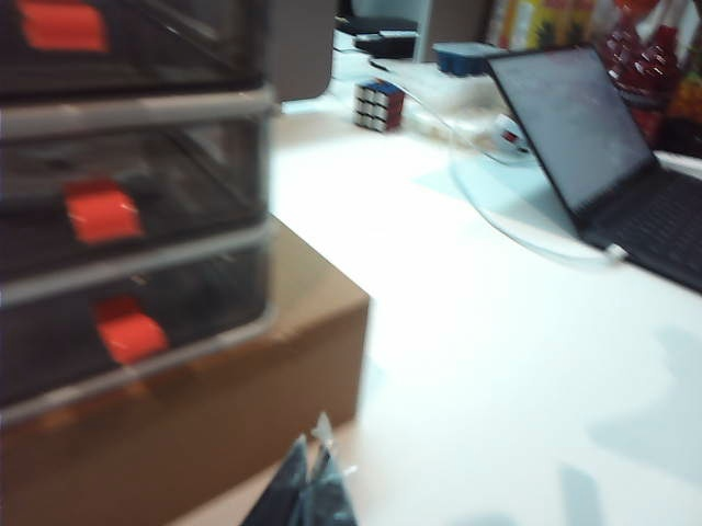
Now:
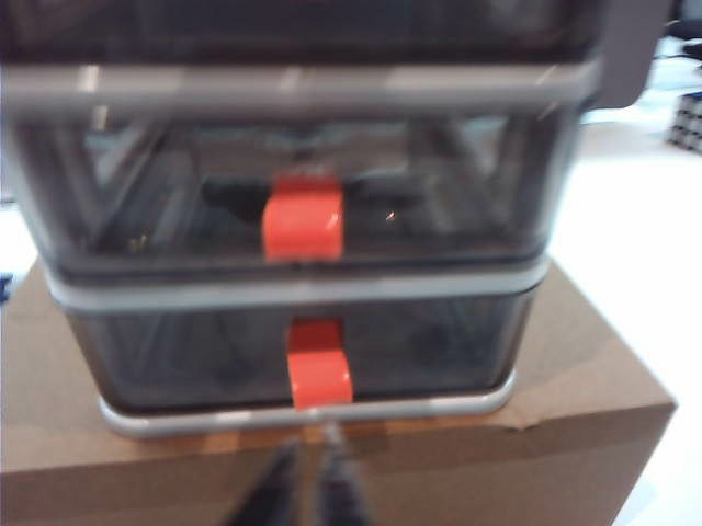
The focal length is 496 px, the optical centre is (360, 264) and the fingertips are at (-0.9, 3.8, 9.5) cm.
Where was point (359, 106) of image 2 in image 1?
[122, 125]
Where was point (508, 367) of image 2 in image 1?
[265, 299]
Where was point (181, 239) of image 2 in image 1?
out of view
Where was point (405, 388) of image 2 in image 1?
[196, 332]
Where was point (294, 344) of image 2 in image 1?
[101, 317]
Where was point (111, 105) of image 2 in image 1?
out of view
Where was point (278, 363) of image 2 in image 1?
[90, 338]
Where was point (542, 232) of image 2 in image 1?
[263, 198]
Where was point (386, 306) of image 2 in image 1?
[166, 273]
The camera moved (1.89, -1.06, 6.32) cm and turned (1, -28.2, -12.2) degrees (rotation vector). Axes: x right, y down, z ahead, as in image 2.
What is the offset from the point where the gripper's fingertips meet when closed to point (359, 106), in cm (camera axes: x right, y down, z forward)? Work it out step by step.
In image 1: (122, 125)
Lens distortion: small
With the camera's turn undone = (122, 125) rotated by (-1, 28.2, 12.2) degrees = (411, 128)
Disparity in x = 411 - 359 = 52 px
Pixels from centre = 411 - 360 = 51 px
Depth = (focal length * move right - pixels from centre * move ahead) / disparity = (496 * 1.89 - 51 * 6.32) / 52 = (937.44 - 322.32) / 52 = 615.12 / 52 = 11.8 cm
Right of the camera = (x - centre x) * depth / focal length = (359 - 360) * 11.8 / 496 = 0.0 cm
Down from the camera = (y - centre y) * depth / focal length = (106 - 264) * 11.8 / 496 = -3.8 cm
Offset = (right, down, depth) - fingertips = (0.0, -3.8, 11.8) - (-0.9, 3.8, 9.5) = (0.9, -7.6, 2.3) cm
Would closing now pinch that exact spot? no
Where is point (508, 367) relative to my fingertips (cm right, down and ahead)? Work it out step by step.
In image 1: (265, 299)
Lens distortion: small
With the camera's turn undone = (265, 299) rotated by (-1, 28.2, 12.2) degrees = (507, 314)
Disparity in y = 314 - 367 = -53 px
Pixels from centre = 314 - 264 = 50 px
Depth = (focal length * move down - pixels from centre * move ahead) / disparity = (496 * (-1.06) - 50 * 6.32) / (-53) = (-525.76 - 316) / (-53) = -841.76 / (-53) = 15.9 cm
Right of the camera = (x - centre x) * depth / focal length = (508 - 360) * 15.9 / 496 = 4.7 cm
Down from the camera = (y - centre y) * depth / focal length = (367 - 264) * 15.9 / 496 = 3.3 cm
Offset = (right, down, depth) - fingertips = (4.7, 3.3, 15.9) - (-0.9, 3.8, 9.5) = (5.6, -0.5, 6.4) cm
Would closing now pinch that exact spot? no
